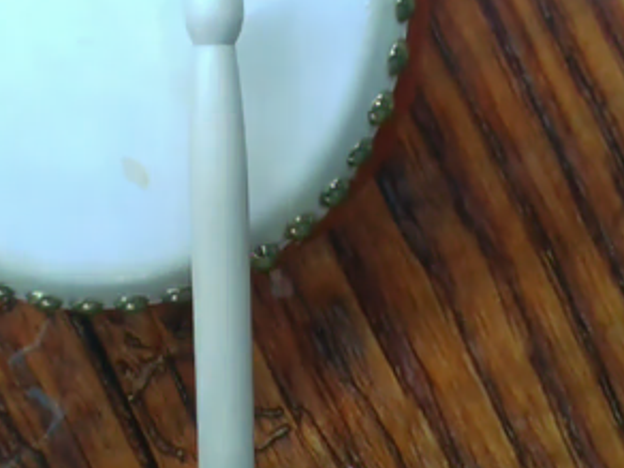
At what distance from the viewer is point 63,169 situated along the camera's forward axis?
0.249m

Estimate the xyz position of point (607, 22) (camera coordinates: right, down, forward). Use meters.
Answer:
(0.107, -0.076, 0.362)

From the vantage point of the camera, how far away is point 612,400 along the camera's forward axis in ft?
1.276

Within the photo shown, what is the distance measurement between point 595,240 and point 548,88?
61 millimetres

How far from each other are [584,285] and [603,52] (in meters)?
0.087

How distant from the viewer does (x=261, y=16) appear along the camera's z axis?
0.798 feet

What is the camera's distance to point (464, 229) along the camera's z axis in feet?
1.228

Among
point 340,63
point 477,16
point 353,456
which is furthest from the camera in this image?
point 353,456

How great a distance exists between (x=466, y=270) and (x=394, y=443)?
76 millimetres

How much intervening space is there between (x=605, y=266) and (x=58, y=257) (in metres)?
0.219

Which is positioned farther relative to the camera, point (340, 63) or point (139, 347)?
point (139, 347)

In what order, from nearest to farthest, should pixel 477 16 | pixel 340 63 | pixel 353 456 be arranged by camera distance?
pixel 340 63 < pixel 477 16 < pixel 353 456

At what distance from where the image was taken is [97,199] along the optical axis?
25.1cm

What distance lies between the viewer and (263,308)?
378mm

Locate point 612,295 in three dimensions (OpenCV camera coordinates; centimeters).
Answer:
(11.5, 2.4, 38.1)

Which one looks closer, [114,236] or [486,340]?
[114,236]

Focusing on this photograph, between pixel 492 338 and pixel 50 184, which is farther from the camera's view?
pixel 492 338

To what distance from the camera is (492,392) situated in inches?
15.23

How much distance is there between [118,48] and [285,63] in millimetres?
42

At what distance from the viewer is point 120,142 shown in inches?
9.77

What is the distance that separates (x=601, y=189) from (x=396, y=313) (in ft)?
0.294

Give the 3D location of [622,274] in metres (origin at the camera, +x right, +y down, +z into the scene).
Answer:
(0.119, 0.016, 0.380)

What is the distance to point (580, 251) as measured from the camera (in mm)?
377
